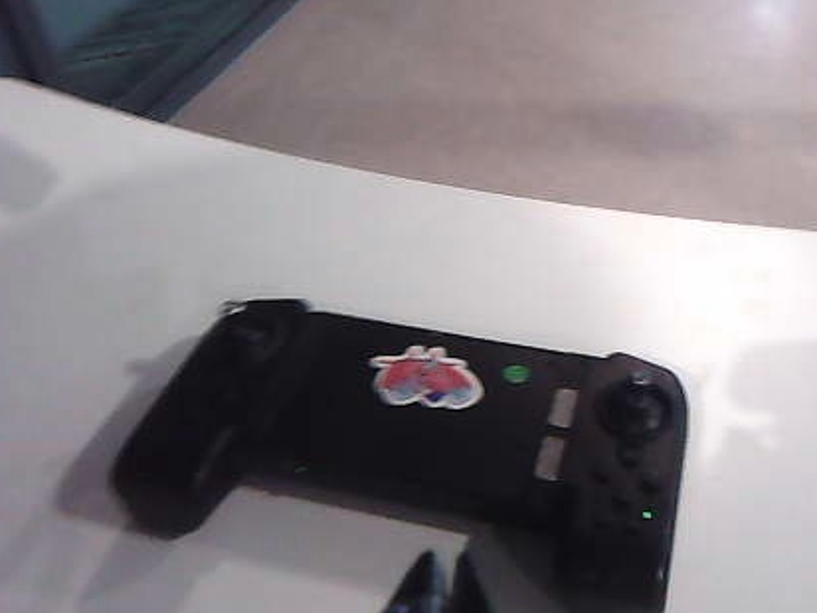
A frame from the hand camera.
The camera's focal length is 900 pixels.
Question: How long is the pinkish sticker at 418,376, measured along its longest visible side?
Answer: Approximately 4.5 cm

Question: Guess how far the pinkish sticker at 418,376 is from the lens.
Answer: Approximately 39.1 cm

